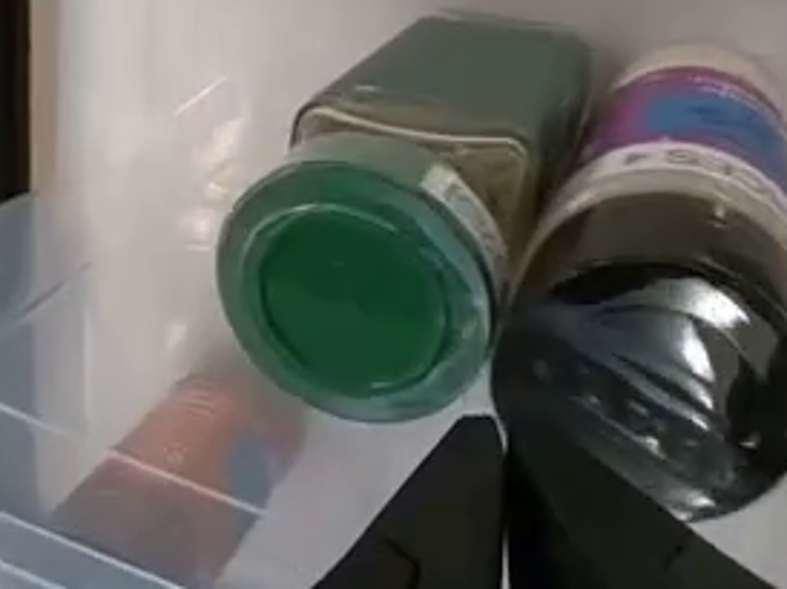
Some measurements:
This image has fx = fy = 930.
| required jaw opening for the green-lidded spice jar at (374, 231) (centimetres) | 3.6 |
